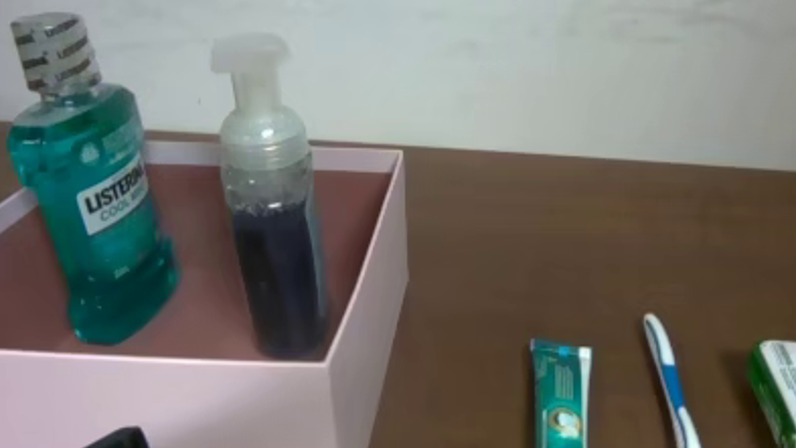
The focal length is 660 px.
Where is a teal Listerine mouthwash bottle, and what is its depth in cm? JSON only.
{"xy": [77, 132], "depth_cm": 32.0}
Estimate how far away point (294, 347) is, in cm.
36.7
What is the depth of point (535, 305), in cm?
42.1
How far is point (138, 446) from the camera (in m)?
0.092
